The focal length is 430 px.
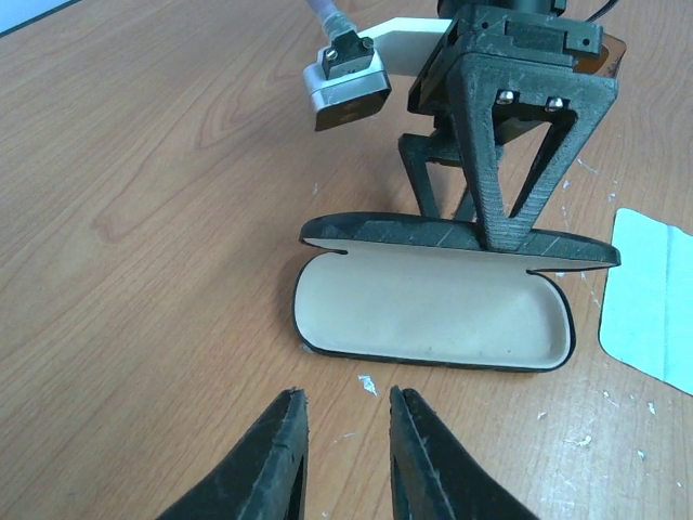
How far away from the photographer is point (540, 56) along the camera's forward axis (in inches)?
6.56

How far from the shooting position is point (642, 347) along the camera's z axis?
0.26 meters

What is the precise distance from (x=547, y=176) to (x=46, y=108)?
0.33m

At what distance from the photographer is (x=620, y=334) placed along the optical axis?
10.44 inches

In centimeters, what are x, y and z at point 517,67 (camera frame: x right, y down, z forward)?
(6.9, -7.6, 16.6)

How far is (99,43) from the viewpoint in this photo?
349 millimetres

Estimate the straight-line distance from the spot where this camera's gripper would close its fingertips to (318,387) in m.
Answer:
0.13

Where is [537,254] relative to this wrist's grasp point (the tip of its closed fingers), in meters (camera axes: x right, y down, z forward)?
(0.082, -0.038, 0.085)

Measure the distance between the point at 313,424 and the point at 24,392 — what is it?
14.0 centimetres

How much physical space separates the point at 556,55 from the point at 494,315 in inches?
5.64

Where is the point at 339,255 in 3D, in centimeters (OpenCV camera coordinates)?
(-0.2, -0.4, 24.9)

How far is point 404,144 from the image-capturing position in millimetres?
267

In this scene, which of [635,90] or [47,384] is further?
[635,90]

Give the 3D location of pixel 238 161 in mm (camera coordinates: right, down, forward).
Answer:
(-74, -70, 299)

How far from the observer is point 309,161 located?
0.31 meters

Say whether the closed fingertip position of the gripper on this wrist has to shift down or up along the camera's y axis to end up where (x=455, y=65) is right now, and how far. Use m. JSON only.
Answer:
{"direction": "up", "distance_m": 0.115}

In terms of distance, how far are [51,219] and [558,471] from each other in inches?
12.58

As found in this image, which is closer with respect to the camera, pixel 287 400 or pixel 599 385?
pixel 287 400

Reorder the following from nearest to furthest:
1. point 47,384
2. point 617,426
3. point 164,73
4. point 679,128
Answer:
point 47,384, point 617,426, point 164,73, point 679,128

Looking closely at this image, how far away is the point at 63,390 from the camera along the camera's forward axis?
0.20 m

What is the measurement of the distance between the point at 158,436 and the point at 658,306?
0.32 m

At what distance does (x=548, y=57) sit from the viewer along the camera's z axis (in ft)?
0.55

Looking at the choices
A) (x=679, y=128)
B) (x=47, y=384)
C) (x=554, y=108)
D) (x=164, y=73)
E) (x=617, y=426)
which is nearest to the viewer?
(x=554, y=108)

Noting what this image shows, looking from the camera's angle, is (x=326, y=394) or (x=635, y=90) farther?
(x=635, y=90)

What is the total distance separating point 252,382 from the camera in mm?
219

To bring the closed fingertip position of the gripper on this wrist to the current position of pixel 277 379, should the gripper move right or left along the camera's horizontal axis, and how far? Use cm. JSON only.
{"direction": "left", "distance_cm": 3.6}

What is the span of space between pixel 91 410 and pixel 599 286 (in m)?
0.31
